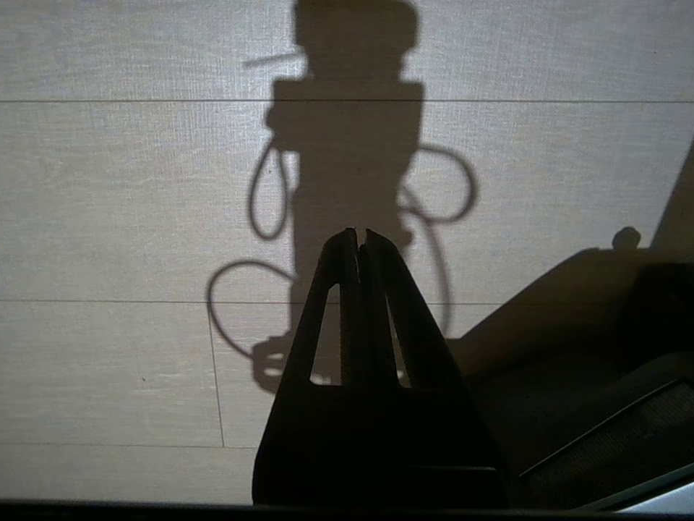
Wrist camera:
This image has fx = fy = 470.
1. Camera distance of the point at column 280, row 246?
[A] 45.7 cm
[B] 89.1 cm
A
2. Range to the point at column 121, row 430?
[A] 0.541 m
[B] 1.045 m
A
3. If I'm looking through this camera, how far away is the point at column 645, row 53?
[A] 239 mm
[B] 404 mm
B
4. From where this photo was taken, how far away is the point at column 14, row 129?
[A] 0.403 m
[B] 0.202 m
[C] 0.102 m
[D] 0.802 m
A
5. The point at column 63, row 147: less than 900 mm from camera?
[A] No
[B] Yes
B
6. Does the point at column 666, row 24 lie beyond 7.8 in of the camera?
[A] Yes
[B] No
A
